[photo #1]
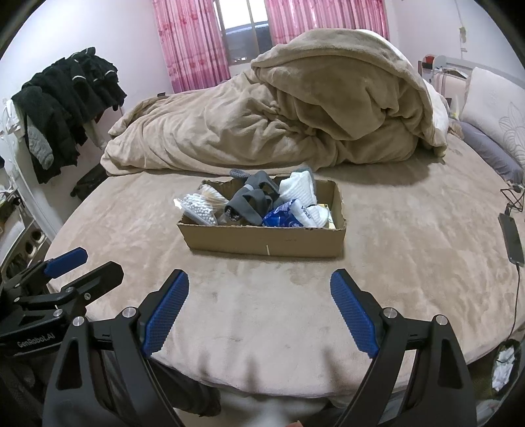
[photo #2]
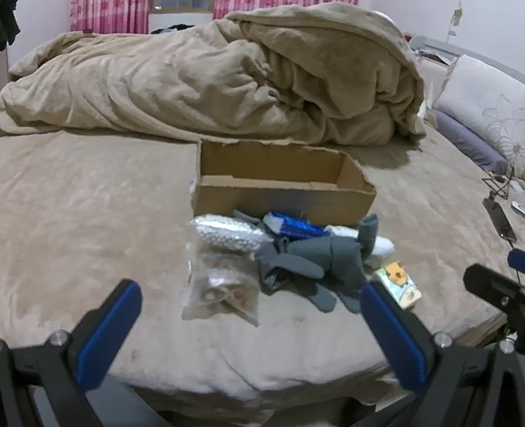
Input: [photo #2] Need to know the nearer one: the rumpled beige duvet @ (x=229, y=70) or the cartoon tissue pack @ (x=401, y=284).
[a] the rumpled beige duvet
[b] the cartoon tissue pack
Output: [b]
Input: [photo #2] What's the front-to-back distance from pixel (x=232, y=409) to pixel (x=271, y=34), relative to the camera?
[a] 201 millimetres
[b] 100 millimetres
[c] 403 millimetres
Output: [a]
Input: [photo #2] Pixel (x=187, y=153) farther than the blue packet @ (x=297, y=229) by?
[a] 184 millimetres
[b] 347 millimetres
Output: [a]
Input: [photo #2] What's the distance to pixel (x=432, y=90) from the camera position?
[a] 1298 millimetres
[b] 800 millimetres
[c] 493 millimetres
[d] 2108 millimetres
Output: [a]
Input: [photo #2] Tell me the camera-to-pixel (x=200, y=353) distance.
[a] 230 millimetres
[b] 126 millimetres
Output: [a]
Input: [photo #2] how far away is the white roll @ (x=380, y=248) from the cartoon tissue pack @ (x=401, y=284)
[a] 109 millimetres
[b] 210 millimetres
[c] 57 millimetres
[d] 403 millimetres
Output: [c]
